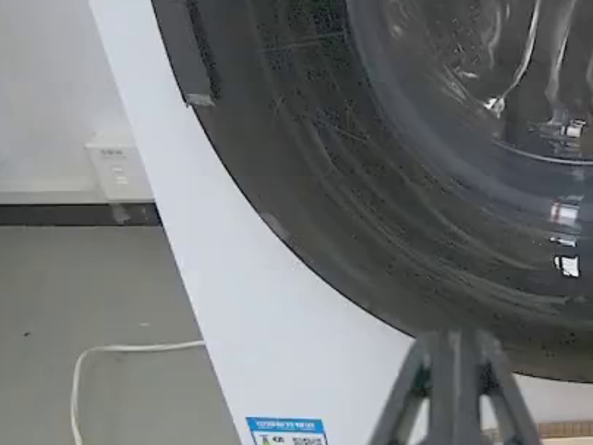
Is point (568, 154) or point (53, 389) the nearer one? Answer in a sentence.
Of point (568, 154) and point (53, 389), the camera is closer to point (568, 154).
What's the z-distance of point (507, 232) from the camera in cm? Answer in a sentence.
Looking through the camera, point (507, 232) is about 45.7 cm away.
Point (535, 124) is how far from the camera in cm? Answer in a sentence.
From the lens, point (535, 124) is about 46.3 cm away.
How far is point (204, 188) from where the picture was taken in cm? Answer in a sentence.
The camera is separated from point (204, 188) by 51.3 cm.
